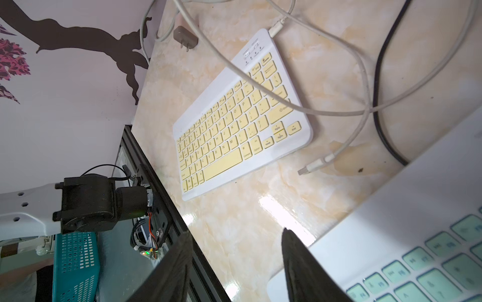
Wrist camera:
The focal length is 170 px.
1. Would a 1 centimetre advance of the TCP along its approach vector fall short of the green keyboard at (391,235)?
Yes.
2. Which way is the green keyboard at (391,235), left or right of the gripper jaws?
right
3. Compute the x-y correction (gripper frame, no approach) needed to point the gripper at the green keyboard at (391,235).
Right 11.5 cm, then down 2.4 cm.
